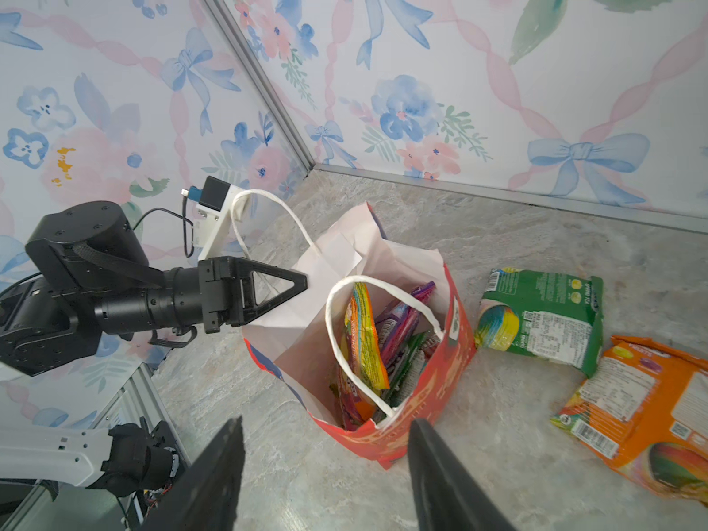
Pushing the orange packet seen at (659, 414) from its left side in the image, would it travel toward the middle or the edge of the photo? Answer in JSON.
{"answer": "the edge"}

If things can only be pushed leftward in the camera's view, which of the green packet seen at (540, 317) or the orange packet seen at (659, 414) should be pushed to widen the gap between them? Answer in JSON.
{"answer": "the green packet"}

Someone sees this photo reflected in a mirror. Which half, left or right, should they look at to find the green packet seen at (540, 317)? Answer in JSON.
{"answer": "left"}

